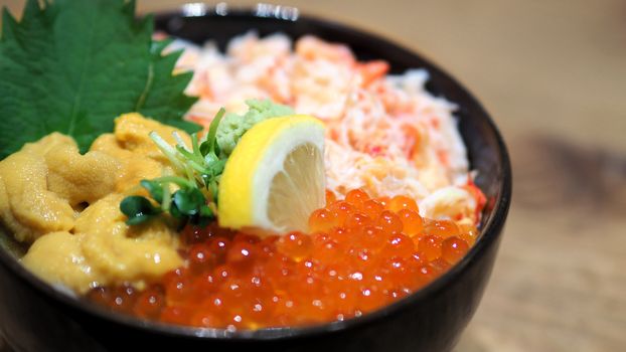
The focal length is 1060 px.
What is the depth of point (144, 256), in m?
0.23
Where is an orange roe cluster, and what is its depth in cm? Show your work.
Location: (302, 268)
Edges: (91, 298), (474, 234)
Size in pixels = √((474 − 91)² + (298 − 234)²) = 388 px
Actual size ≈ 8.6 cm
Depth = focal length × actual size / size in pixels = 1060 × 8.6 / 388 = 23.5 cm
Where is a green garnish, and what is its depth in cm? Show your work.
Location: (187, 185)
Edges: (135, 224), (223, 110)
Size in pixels = √((223 − 135)² + (224 − 110)²) = 144 px
Actual size ≈ 3.3 cm
Depth = focal length × actual size / size in pixels = 1060 × 3.3 / 144 = 24.3 cm
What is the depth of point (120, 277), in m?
0.23
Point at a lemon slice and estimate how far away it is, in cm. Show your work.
Location: (274, 176)
Edges: (239, 228), (314, 118)
Size in pixels = √((314 − 239)² + (228 − 118)²) = 133 px
Actual size ≈ 3.0 cm
Depth = focal length × actual size / size in pixels = 1060 × 3.0 / 133 = 23.9 cm
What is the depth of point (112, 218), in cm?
24.0
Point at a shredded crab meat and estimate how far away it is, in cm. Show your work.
Location: (350, 111)
Edges: (175, 41), (483, 201)
Size in pixels = √((483 − 175)² + (201 − 41)²) = 347 px
Actual size ≈ 10.0 cm
Depth = focal length × actual size / size in pixels = 1060 × 10.0 / 347 = 30.5 cm
